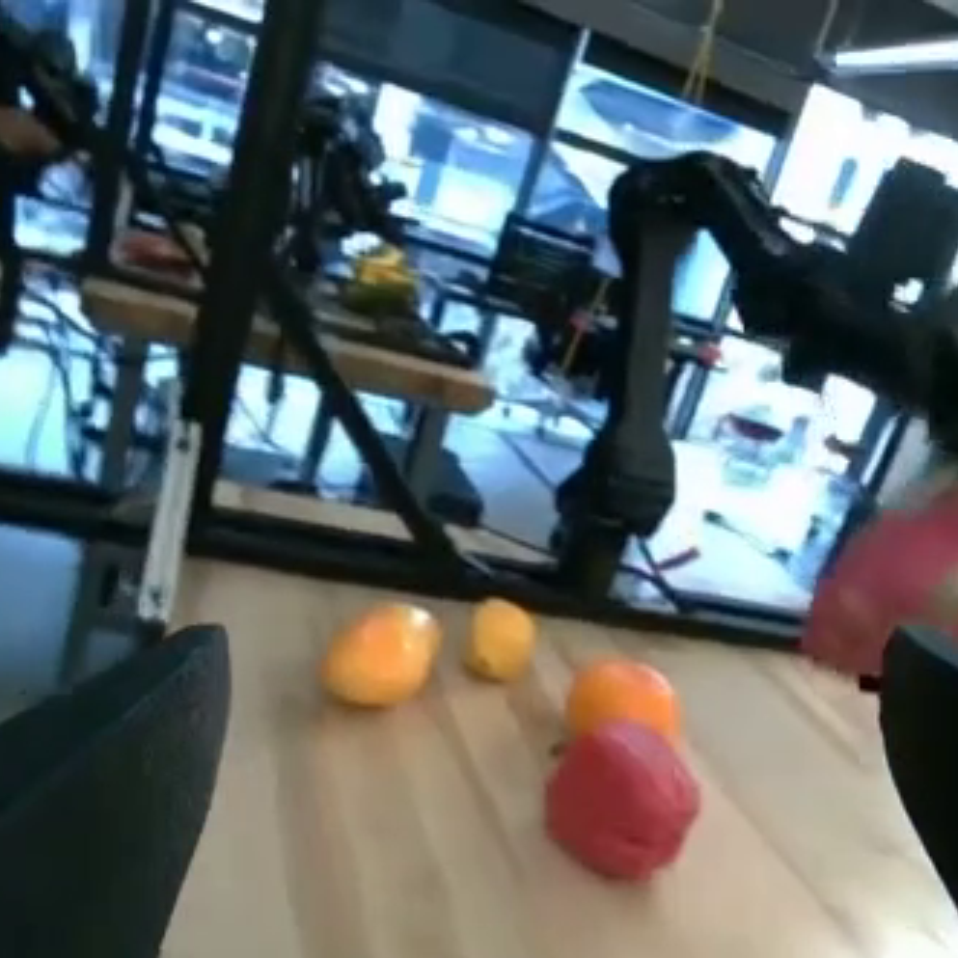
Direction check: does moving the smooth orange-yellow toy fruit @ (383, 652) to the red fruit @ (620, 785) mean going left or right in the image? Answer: Right.
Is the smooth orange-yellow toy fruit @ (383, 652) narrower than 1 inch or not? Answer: No.
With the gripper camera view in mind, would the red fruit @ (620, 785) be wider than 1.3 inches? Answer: Yes.
